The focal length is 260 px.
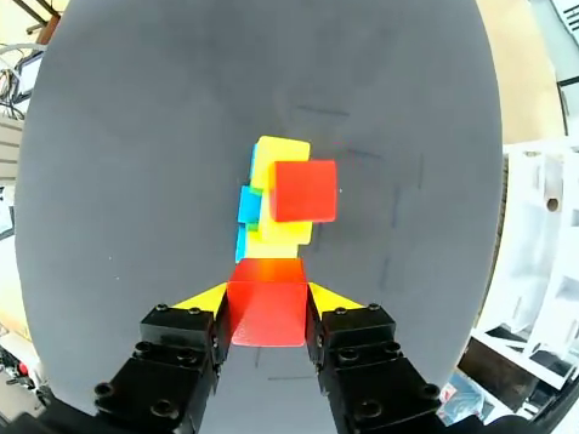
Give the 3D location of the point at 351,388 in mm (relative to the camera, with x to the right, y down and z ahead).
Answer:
(16, 45, 55)

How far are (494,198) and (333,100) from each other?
28.3cm

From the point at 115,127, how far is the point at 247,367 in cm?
29.6

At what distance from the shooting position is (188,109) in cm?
21.5

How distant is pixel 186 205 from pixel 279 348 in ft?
0.596

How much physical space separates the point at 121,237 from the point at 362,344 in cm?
23.9

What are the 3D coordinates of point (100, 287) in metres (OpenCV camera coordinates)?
(-0.205, 0.084, 0.218)

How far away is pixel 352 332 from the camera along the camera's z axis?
7.1 centimetres

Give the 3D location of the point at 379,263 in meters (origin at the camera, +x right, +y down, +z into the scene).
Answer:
(0.098, 0.052, 0.266)

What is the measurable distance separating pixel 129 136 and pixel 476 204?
1.397 ft

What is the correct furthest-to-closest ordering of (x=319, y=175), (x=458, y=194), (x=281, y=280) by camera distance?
(x=458, y=194), (x=319, y=175), (x=281, y=280)

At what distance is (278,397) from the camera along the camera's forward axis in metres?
0.269

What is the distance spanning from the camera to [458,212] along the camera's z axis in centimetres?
27.9

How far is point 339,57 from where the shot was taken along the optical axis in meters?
0.232

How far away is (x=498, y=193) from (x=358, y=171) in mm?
251

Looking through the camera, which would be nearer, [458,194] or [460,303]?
[458,194]

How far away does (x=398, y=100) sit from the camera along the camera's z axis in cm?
24.9

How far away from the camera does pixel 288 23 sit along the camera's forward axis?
219 millimetres

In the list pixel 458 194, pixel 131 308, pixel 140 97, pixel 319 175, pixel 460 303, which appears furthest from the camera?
pixel 460 303

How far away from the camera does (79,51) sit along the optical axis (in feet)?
0.585

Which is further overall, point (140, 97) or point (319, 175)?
point (140, 97)

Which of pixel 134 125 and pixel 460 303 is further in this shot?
pixel 460 303

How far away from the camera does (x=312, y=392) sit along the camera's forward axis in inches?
10.85
